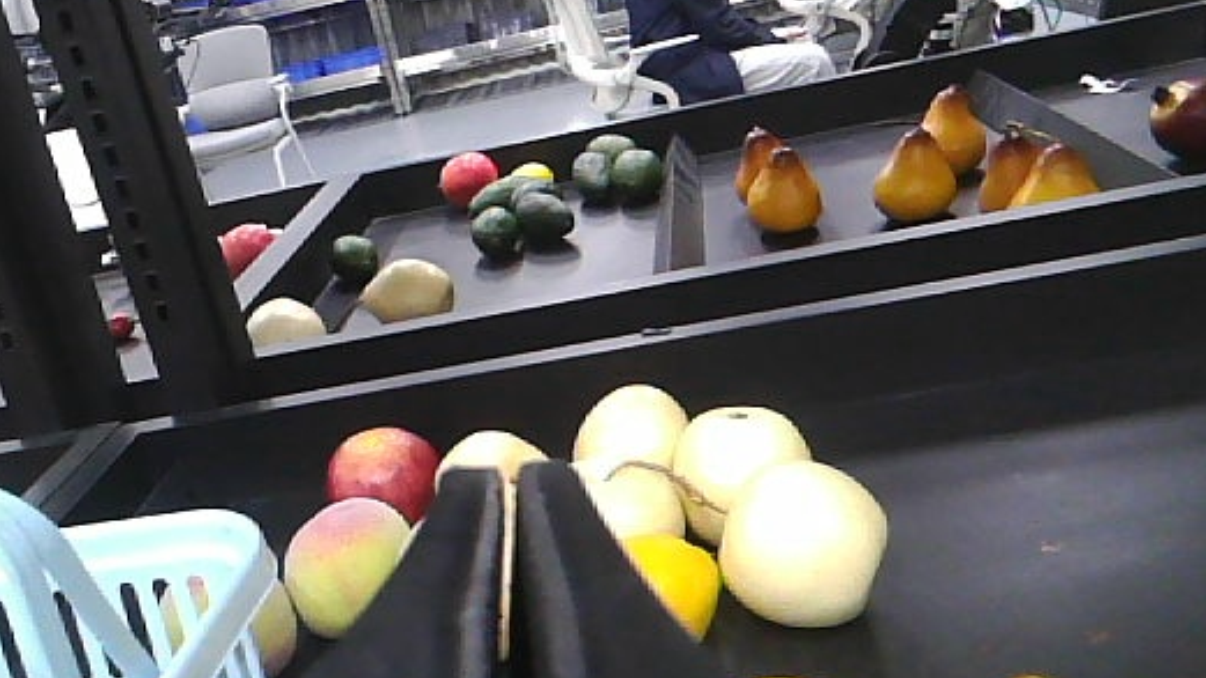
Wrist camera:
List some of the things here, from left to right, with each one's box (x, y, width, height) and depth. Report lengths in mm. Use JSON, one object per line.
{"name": "red apple", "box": [326, 426, 114, 97], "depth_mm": 733}
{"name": "red apple", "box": [440, 150, 58, 58], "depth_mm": 1534}
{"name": "brown pear", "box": [734, 127, 51, 74], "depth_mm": 1223}
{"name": "brown pear", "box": [745, 146, 77, 88], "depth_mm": 1148}
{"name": "brown pear", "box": [873, 127, 85, 95], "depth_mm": 1111}
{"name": "brown pear", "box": [921, 83, 67, 93], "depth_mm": 1202}
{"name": "brown pear", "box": [979, 123, 60, 90], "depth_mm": 1008}
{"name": "brown pear", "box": [1009, 141, 91, 67], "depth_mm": 952}

